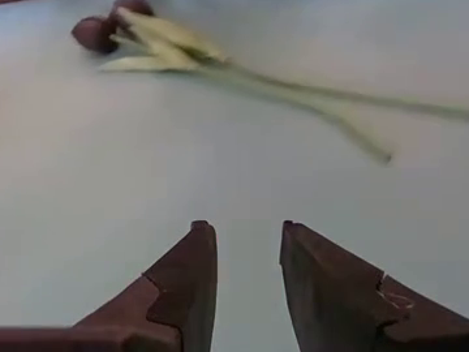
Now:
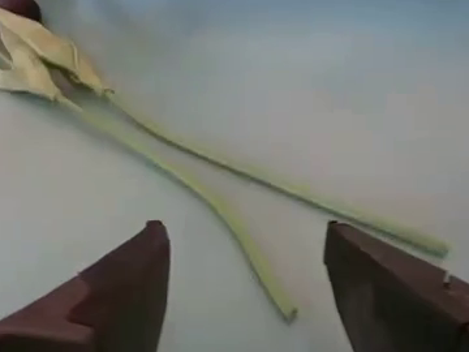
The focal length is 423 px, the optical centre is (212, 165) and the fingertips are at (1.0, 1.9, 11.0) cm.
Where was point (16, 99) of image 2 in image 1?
[162, 76]
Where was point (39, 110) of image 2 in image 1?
[182, 79]
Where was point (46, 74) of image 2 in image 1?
[183, 55]
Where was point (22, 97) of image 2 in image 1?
[167, 73]
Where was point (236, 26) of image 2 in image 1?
out of view
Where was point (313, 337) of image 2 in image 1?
[404, 170]
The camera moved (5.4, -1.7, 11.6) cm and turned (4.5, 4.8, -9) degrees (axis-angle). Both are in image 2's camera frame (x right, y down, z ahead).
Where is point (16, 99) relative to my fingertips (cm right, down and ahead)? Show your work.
Match in image 1: (162, 76)
Lens distortion: small
Corrected for the turn = (162, 76) rotated by (-4.5, -4.8, 9) degrees = (139, 100)
Shift in x = 139 - 16 = 123 px
Pixels from centre = 139 - 212 = -73 px
Depth = (focal length * move right - pixels from centre * move ahead) / shift = (423 * 5.4 - (-73) * 11.6) / 123 = (2284.2 - (-846.8)) / 123 = 3131 / 123 = 25.5 cm
Right of the camera = (x - centre x) * depth / focal length = (16 - 212) * 25.5 / 423 = -11.8 cm
Down from the camera = (y - centre y) * depth / focal length = (99 - 165) * 25.5 / 423 = -4.0 cm
Offset = (right, down, depth) - fingertips = (-11.8, -4.0, 25.5) - (1.0, 1.9, 11.0) = (-12.8, -5.9, 14.5) cm
Would the fingertips close on that exact spot? no
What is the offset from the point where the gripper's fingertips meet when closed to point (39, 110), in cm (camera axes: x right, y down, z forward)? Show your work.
Match in image 1: (182, 79)
Lens distortion: small
Corrected for the turn = (182, 79) rotated by (-4.5, -4.8, 9) degrees = (158, 106)
Shift in x = 158 - 39 = 119 px
Pixels from centre = 158 - 212 = -54 px
Depth = (focal length * move right - pixels from centre * move ahead) / shift = (423 * 5.4 - (-54) * 11.6) / 119 = (2284.2 - (-626.4)) / 119 = 2910.6 / 119 = 24.5 cm
Right of the camera = (x - centre x) * depth / focal length = (39 - 212) * 24.5 / 423 = -10.0 cm
Down from the camera = (y - centre y) * depth / focal length = (110 - 165) * 24.5 / 423 = -3.2 cm
Offset = (right, down, depth) - fingertips = (-10.0, -3.2, 24.5) - (1.0, 1.9, 11.0) = (-11.0, -5.1, 13.5) cm
Would the fingertips close on that exact spot? no
